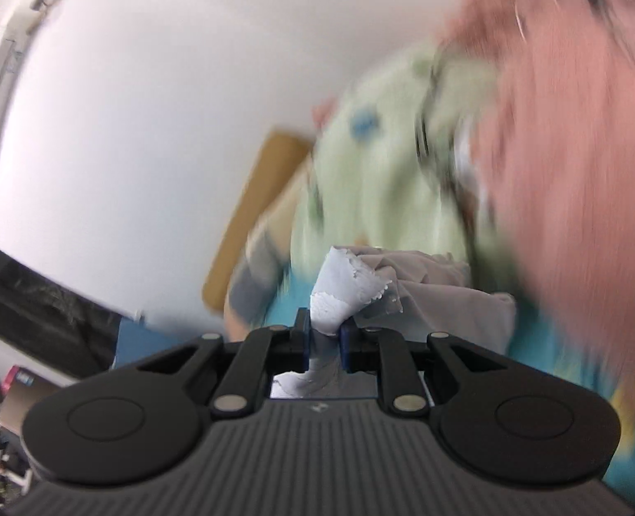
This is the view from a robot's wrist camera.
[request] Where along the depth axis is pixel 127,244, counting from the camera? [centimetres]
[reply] 124.7 centimetres.
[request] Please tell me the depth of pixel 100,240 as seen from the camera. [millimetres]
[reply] 1198 millimetres.
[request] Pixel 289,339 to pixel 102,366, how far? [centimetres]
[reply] 219.3 centimetres.
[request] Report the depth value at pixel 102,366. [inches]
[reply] 62.8 inches.
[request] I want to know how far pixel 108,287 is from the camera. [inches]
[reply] 51.5 inches.
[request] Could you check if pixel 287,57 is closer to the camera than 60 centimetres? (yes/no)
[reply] No.
